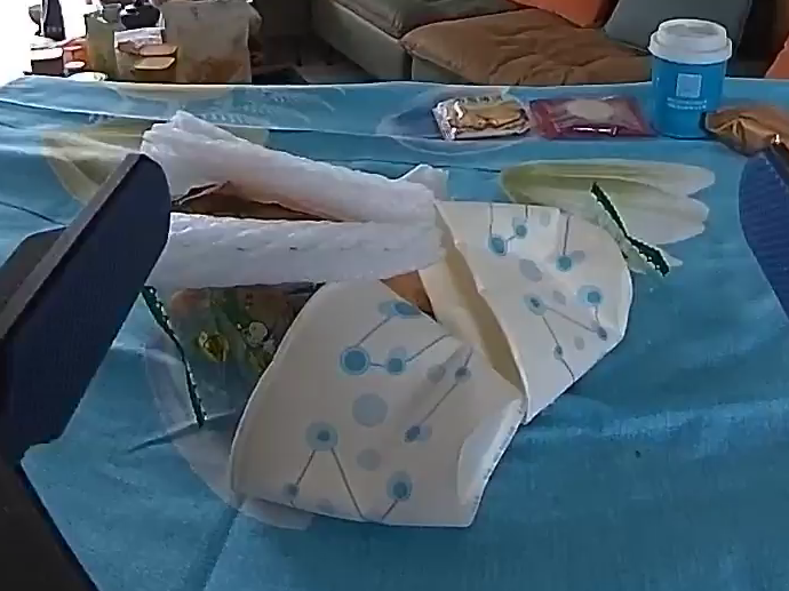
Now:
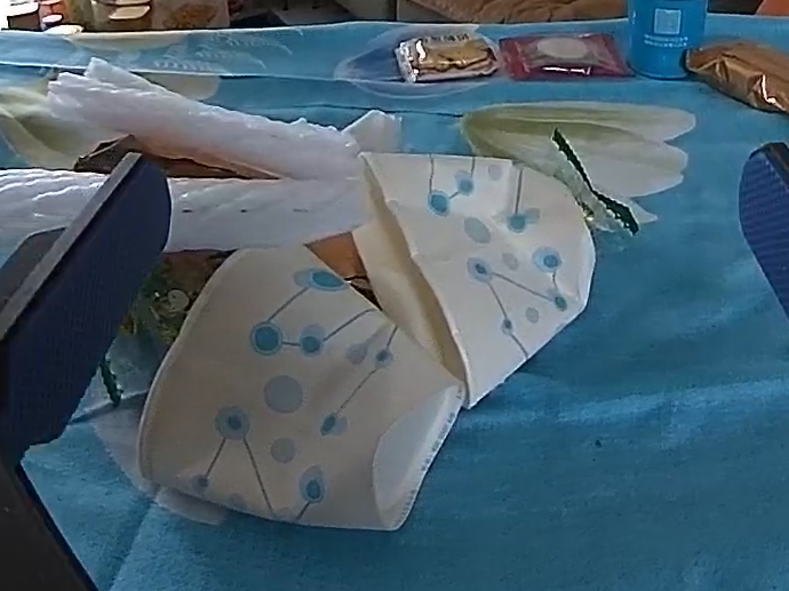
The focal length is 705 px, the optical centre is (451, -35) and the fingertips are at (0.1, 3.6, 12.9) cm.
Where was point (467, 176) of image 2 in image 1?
[521, 222]
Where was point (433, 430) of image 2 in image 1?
[495, 443]
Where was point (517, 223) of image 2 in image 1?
[564, 263]
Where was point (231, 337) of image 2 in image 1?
[322, 361]
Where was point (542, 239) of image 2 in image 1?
[586, 278]
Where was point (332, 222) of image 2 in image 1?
[406, 261]
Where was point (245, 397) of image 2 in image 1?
[334, 413]
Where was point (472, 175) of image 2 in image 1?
[526, 221]
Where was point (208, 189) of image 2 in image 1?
[296, 230]
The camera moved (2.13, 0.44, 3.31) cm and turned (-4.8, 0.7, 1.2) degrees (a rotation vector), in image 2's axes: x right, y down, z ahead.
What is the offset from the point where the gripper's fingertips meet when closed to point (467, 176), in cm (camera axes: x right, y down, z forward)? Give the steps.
Same point in image 1: (521, 222)
Lens distortion: too large to triangulate
Estimated depth: about 24.6 cm
Right of the camera: about 0.6 cm
Down from the camera: about 7.6 cm
Offset = (right, down, depth) - fingertips = (0.6, 7.6, 24.6) - (0.1, 3.6, 12.9) = (0.5, 4.0, 11.7) cm
Between the fingers? no
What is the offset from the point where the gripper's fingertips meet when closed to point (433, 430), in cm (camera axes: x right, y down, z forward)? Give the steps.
Same point in image 1: (495, 443)
Lens distortion: too large to triangulate
Estimated depth: about 16.6 cm
Right of the camera: about -0.5 cm
Down from the camera: about 13.0 cm
Offset = (right, down, depth) - fingertips = (-0.5, 13.0, 16.6) - (0.1, 3.6, 12.9) = (-0.6, 9.4, 3.7) cm
Between the fingers? no
